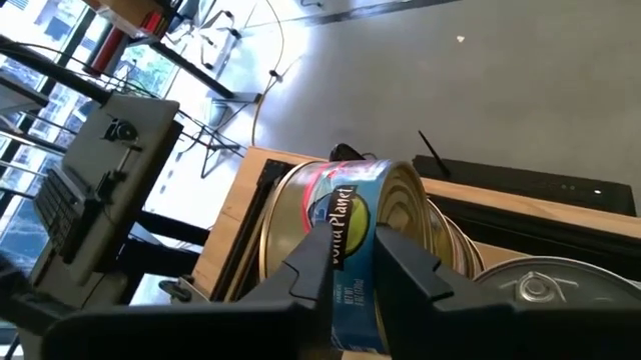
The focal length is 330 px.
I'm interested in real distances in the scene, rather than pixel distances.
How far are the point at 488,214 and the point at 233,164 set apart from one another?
5.785 feet

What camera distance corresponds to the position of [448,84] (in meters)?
1.425

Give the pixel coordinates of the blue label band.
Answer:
[346, 240]

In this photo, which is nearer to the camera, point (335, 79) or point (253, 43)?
point (335, 79)

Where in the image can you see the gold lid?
(406, 214)

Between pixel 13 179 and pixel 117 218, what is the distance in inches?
81.13

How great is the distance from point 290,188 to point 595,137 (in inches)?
52.05

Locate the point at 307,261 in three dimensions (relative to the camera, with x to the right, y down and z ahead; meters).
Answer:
(-0.004, 0.019, 0.075)

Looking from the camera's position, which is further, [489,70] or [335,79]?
[335,79]

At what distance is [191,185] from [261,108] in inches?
27.04

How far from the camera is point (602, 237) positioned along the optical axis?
0.322m

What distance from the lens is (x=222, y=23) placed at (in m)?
2.607

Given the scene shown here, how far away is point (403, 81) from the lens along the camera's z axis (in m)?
1.560

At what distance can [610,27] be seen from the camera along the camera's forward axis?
114.9 centimetres

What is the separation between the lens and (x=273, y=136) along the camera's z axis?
1.944 m

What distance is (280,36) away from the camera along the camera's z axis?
2.263 meters

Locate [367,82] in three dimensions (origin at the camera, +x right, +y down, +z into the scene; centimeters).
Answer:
(21.7, -51.1, 168.3)

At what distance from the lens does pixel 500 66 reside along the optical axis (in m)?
1.323

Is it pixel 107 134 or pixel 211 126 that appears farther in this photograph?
pixel 211 126
